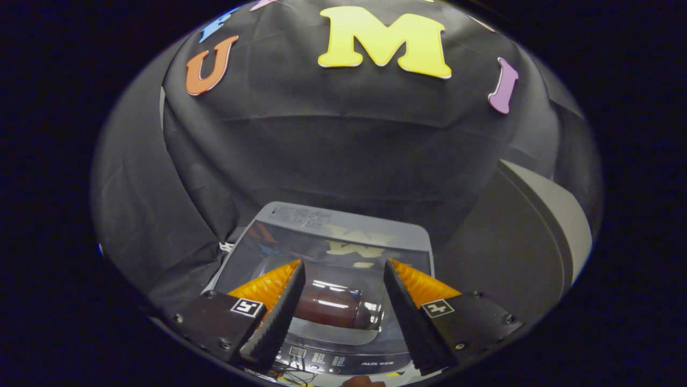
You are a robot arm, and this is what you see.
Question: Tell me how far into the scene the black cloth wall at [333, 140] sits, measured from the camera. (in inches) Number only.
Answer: 12

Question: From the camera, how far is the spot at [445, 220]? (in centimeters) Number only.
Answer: 42

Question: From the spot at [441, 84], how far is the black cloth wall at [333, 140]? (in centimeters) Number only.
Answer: 24

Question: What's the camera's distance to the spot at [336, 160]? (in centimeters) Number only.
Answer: 35

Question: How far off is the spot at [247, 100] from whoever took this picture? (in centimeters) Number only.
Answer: 26

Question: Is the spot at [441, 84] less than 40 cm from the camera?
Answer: yes

